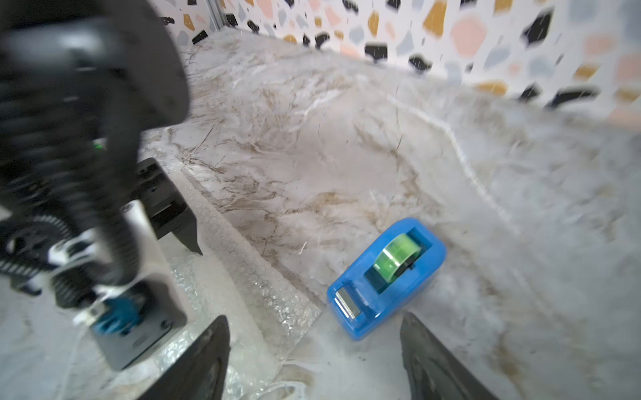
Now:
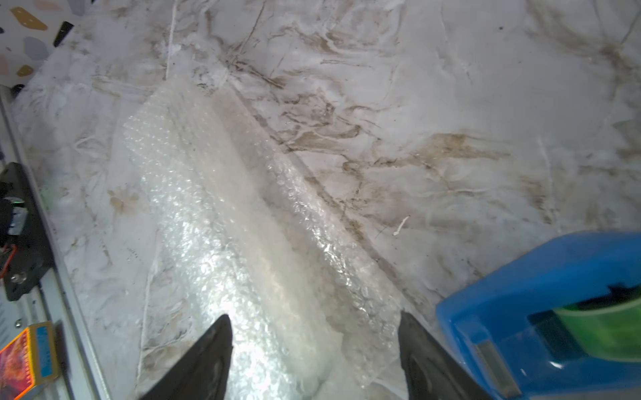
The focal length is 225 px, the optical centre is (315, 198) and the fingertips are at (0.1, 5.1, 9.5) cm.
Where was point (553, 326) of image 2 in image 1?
[374, 275]
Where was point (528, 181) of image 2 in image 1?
[368, 212]
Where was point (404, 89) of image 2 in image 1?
[301, 171]
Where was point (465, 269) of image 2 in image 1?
[342, 267]
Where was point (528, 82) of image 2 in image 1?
[362, 165]
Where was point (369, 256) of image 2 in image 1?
[279, 272]
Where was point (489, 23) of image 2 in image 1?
[341, 139]
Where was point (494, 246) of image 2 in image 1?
[356, 250]
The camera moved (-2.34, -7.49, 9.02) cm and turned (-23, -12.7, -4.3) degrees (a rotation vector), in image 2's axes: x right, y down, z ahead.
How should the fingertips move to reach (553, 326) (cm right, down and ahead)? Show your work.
Same point in image 1: (374, 275)
Lens distortion: small
Without the rotation = (374, 275) rotated by (23, 12.7, 4.3) degrees = (424, 190)
Parallax in y = 190 - 326 = -136 px
Pixels from centre = 190 - 198 = -8 px
Depth = (focal length · move down - pixels from centre · move ahead) / parallax = (225 · (-7.49) - (-8) · 9.02) / (-136) = (-1685.25 - (-72.16)) / (-136) = -1613.09 / (-136) = 11.9 cm
Right of the camera ≈ 12.6 cm
Down from the camera ≈ 6.4 cm
Offset = (right, down, depth) - fingertips = (12.6, 6.4, 11.9) - (0.1, 5.1, 9.5) = (12.5, 1.3, 2.4) cm
Between the fingers? no
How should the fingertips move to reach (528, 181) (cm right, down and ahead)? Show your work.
Same point in image 1: (368, 212)
Lens distortion: small
Without the rotation = (368, 212) rotated by (23, 12.7, 4.3) degrees = (432, 122)
Parallax in x = 432 - 528 = -96 px
Pixels from centre = 432 - 315 = 117 px
Depth = (focal length · move right - pixels from centre · move ahead) / parallax = (225 · (-2.34) - 117 · 9.02) / (-96) = (-526.5 - 1055.34) / (-96) = -1581.84 / (-96) = 16.5 cm
Right of the camera = (x - centre x) · depth / focal length = (528 - 315) · 16.5 / 225 = 15.6 cm
Down from the camera = (y - centre y) · depth / focal length = (181 - 198) · 16.5 / 225 = -1.2 cm
Offset = (right, down, depth) - fingertips = (15.6, -1.2, 16.5) - (0.1, 5.1, 9.5) = (15.5, -6.3, 7.0) cm
Between the fingers? no
